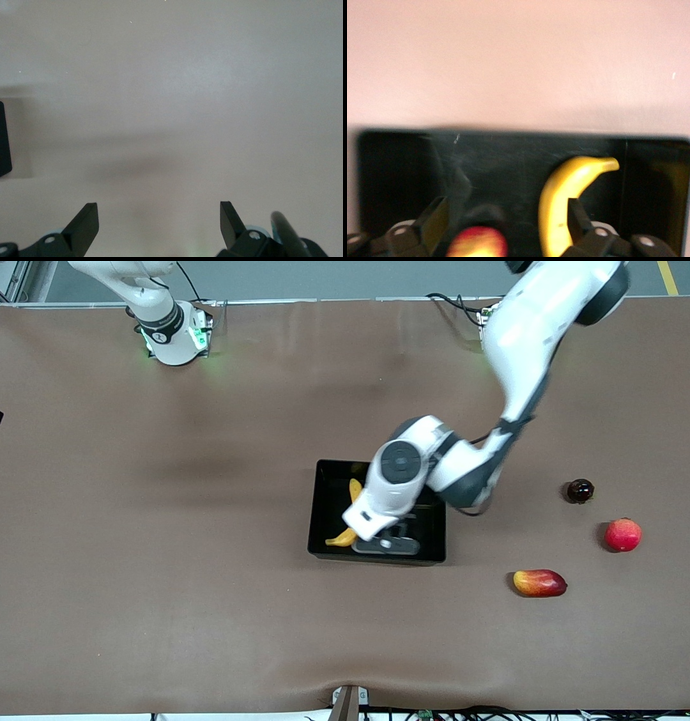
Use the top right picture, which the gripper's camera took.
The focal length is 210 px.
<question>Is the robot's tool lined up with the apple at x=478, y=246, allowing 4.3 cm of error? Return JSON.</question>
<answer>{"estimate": false}</answer>
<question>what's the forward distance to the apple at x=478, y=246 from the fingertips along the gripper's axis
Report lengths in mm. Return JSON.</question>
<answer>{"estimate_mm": 70}</answer>
